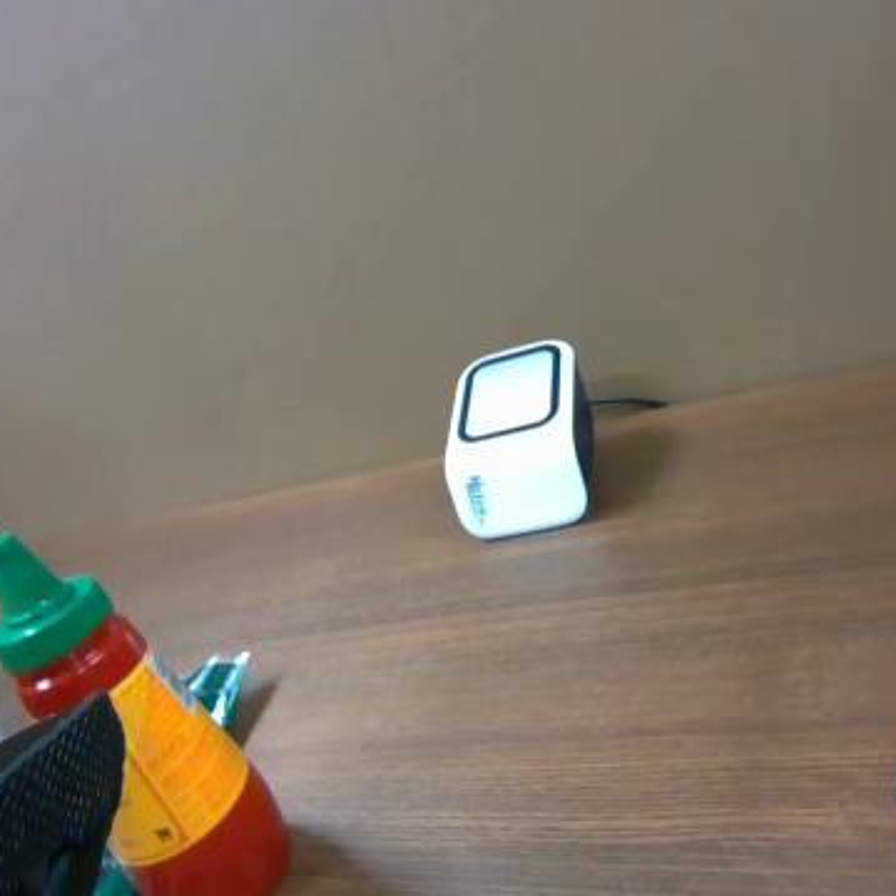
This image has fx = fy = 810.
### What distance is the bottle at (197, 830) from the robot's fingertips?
10.6 inches

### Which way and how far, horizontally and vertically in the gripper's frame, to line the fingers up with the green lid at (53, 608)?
left 6.5 inches; down 3.9 inches

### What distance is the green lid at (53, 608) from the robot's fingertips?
9.9 inches

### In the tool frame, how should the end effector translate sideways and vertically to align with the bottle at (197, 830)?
left 4.8 inches; down 7.5 inches

